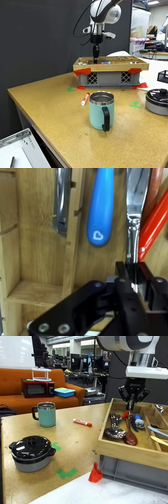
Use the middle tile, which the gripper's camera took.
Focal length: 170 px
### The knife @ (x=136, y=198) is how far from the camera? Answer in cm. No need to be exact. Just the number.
15

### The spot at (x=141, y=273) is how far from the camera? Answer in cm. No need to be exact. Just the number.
14

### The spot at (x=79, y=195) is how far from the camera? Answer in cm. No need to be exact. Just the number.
13

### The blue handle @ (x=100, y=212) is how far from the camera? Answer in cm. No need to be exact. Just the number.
15

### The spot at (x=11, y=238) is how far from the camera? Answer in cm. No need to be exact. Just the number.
17

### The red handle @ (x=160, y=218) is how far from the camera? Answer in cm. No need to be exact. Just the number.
15

